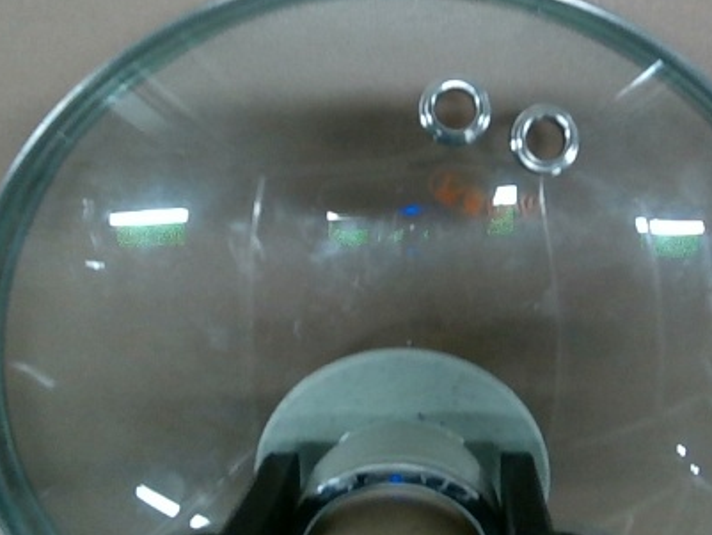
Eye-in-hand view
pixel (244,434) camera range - 208 mm
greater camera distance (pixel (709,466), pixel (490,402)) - pixel (709,466)
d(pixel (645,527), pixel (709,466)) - 27 mm
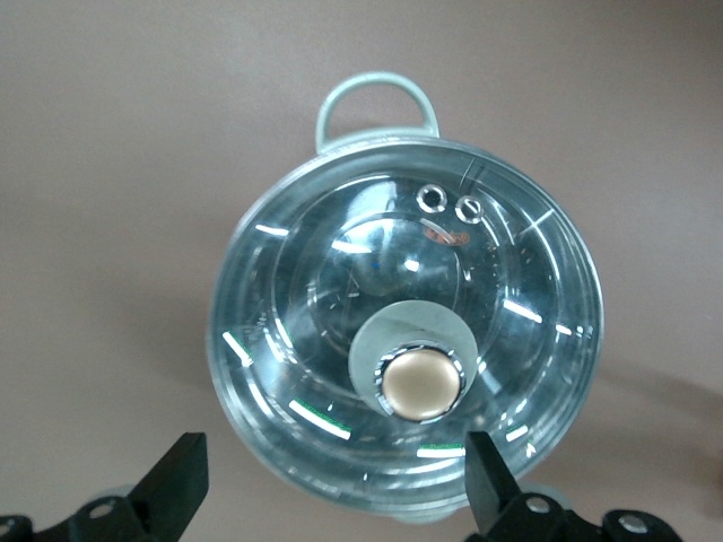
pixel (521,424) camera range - 306 mm
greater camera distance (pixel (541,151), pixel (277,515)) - pixel (277,515)
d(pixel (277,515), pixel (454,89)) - 450 mm
